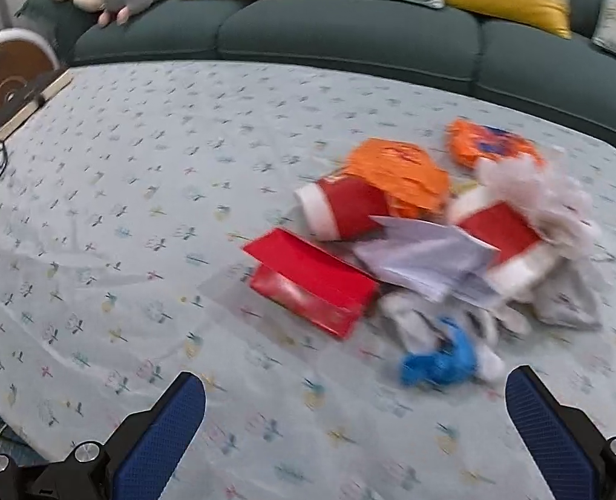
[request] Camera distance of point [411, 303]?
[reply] 25.3 cm
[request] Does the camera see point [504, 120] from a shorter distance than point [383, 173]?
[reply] no
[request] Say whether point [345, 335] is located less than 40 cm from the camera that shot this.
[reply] yes
